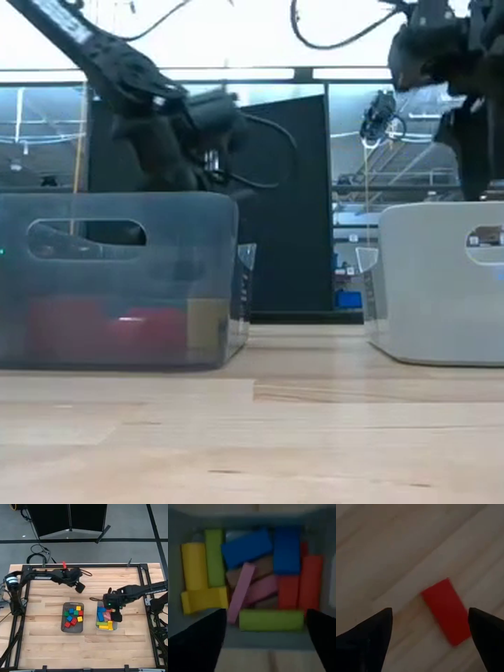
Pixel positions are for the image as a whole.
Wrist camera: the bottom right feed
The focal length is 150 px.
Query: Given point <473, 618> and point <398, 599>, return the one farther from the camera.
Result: Point <398, 599>
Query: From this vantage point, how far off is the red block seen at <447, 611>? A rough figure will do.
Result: Approximately 6 inches
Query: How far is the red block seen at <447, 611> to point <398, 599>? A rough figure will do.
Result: Approximately 2 inches
